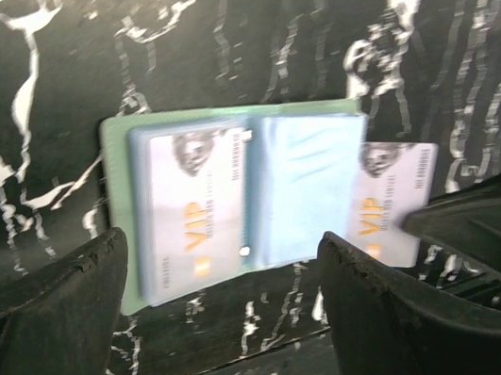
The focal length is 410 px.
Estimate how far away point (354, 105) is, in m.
0.27
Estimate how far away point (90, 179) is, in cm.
19.1
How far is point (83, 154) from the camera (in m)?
0.19
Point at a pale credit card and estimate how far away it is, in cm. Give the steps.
Position in the image: (397, 163)
Edge pixels: (353, 193), (420, 206)
Size in pixels = sqrt((420 - 353)^2 + (206 - 193)^2) = 68 px
Physical size ≈ 4.0 cm
Depth = focal length * physical size / size in pixels = 410 * 4.0 / 68 = 24.1 cm
